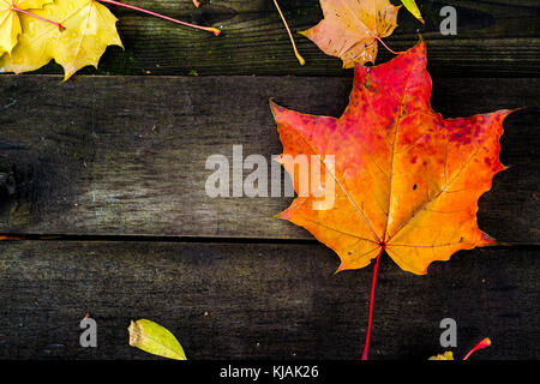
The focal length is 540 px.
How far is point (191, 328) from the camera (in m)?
0.34
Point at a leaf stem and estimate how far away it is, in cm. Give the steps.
Location: (371, 307)
Opposite edges: (364, 359), (381, 249)
Size in pixels = √((381 - 364)² + (359 - 249)²) = 111 px
Real size ≈ 6.9 cm
Depth = focal length × real size / size in pixels = 540 × 6.9 / 111 = 33.6 cm
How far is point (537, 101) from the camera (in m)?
0.34
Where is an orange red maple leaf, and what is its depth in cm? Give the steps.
Location: (394, 169)
Opposite edges: (271, 107), (495, 241)
Size in pixels = √((495 - 271)² + (241 - 107)²) = 261 px
Real size ≈ 14.7 cm
Depth = focal length × real size / size in pixels = 540 × 14.7 / 261 = 30.4 cm
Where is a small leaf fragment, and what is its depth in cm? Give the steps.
Location: (155, 340)
Opposite edges: (130, 327), (186, 358)
Size in pixels = √((186 - 130)² + (358 - 327)²) = 64 px
Real size ≈ 4.1 cm
Depth = focal length × real size / size in pixels = 540 × 4.1 / 64 = 34.6 cm
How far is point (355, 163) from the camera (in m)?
0.31
